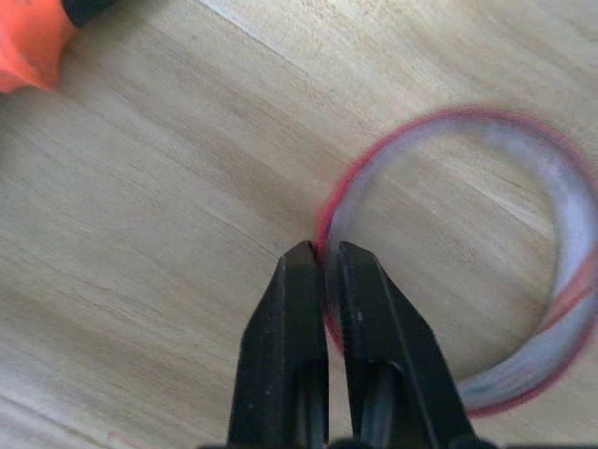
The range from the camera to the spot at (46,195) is 9.8 cm.
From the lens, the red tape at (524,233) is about 10.7 cm away.
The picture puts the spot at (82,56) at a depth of 9.3 cm.
